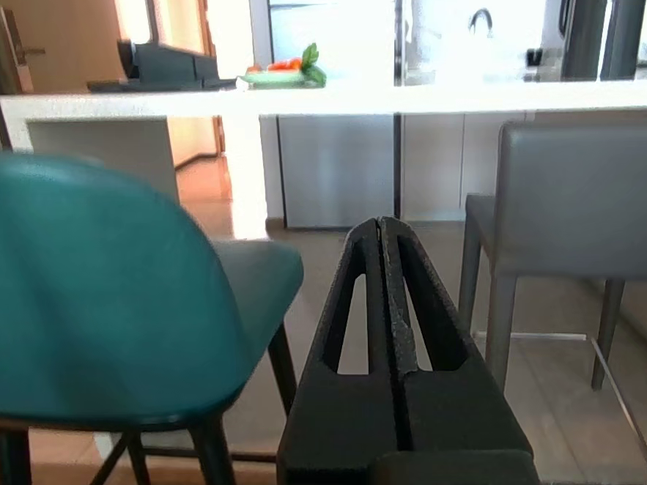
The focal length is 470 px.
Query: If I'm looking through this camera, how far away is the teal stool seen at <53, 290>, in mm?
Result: 412 millimeters
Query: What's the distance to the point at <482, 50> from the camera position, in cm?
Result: 278.4 centimeters
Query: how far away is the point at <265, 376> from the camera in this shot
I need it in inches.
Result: 56.8 inches
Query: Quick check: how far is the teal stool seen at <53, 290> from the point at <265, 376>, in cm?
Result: 109.6 centimeters
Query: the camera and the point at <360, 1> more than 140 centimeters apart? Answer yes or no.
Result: yes
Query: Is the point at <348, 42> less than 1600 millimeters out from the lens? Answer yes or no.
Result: no
